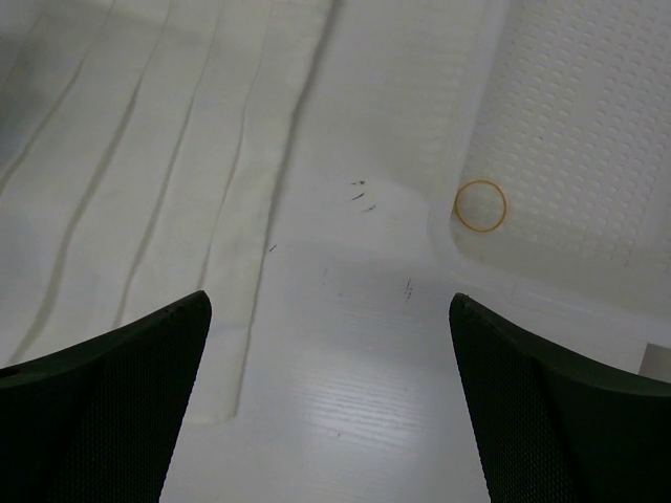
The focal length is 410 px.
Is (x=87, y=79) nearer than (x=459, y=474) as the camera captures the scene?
Yes

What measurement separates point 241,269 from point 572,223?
28.2 cm

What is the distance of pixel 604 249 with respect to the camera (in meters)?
0.36

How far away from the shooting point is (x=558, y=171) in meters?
0.34

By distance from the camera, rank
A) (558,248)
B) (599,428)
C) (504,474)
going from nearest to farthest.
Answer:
(599,428) < (504,474) < (558,248)

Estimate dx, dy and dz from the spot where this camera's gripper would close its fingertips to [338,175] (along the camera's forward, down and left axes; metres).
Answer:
(0.183, -0.078, 0.000)

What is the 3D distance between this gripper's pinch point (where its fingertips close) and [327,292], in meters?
0.19

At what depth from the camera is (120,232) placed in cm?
31.4

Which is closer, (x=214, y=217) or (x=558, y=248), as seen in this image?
(x=214, y=217)

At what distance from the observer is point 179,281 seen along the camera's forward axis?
0.32 m

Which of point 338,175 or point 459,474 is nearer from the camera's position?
point 338,175

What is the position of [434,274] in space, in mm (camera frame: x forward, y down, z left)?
(348, 21, -76)

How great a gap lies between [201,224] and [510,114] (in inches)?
10.42

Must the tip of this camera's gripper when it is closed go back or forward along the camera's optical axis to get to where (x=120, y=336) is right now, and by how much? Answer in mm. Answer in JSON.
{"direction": "back", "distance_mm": 50}

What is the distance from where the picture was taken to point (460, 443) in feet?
1.20

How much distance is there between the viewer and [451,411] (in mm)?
361

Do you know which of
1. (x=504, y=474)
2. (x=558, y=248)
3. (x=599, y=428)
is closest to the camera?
(x=599, y=428)

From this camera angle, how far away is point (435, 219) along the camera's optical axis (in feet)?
0.78

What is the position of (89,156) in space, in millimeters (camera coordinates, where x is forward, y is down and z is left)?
(307, -69, 192)

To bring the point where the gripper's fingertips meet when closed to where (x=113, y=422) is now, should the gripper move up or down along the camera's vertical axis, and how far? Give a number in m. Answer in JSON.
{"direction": "down", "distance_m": 0.018}

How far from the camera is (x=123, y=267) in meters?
0.32

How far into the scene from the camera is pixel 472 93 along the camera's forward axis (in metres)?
0.23

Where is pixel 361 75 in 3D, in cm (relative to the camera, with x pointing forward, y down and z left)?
(32.7, -13.8, -1.3)

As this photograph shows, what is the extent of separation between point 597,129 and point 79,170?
16.45 inches

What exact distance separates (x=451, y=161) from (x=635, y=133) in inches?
8.82

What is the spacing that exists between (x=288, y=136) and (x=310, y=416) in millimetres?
233

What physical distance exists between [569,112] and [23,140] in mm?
429
